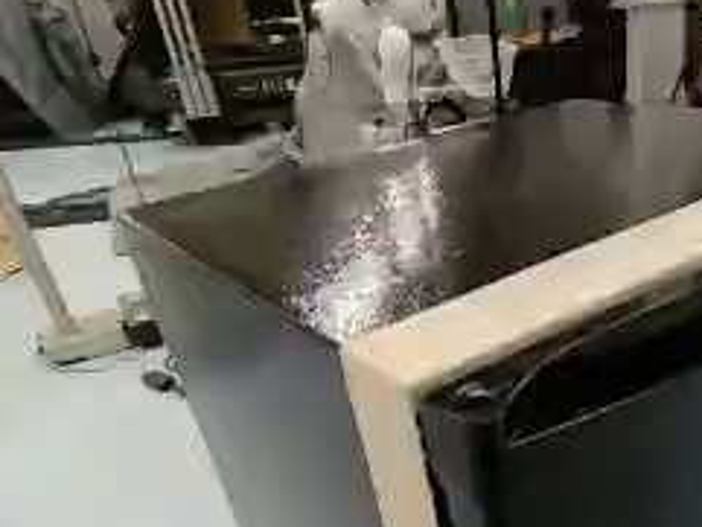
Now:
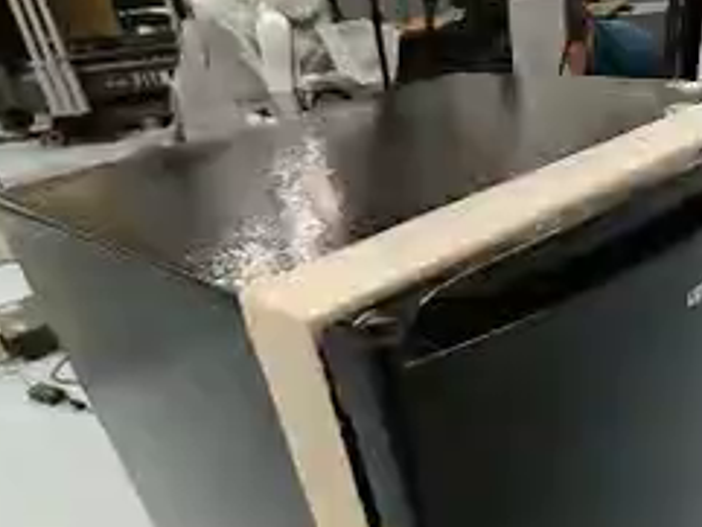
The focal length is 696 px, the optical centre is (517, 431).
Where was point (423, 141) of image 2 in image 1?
[533, 177]
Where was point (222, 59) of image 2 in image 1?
[345, 70]
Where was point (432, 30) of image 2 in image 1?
[548, 45]
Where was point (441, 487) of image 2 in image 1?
out of view
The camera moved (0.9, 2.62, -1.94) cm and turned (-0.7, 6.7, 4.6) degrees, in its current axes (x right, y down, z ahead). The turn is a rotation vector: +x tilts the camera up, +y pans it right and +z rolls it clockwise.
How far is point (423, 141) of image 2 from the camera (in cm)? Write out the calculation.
In image 1: (533, 177)
Lens distortion: small
Without the rotation = (533, 177) rotated by (0.7, -6.7, -4.6) degrees = (430, 169)
Disparity in y = 169 − 141 = 28 px
Pixels from centre = 169 − 431 = -262 px
Depth = (focal length × move down − pixels from centre × move ahead) ÷ disparity = (696 × 2.62 − (-262) × (-1.94)) ÷ 28 = (1823.52 − 508.28) ÷ 28 = 1315.24 ÷ 28 = 47.0 cm
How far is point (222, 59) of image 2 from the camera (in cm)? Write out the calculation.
In image 1: (345, 70)
Lens distortion: small
Without the rotation = (345, 70) rotated by (0.7, -6.7, -4.6) degrees = (224, 64)
Disparity in y = 64 − 59 = 5 px, too small to triangulate
Depth ≈ 270.7 cm
